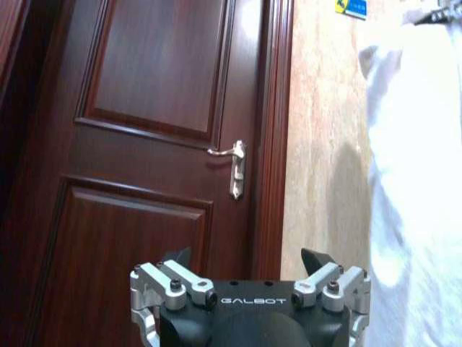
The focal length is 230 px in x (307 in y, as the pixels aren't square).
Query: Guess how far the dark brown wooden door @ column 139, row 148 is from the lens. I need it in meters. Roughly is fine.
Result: 0.74
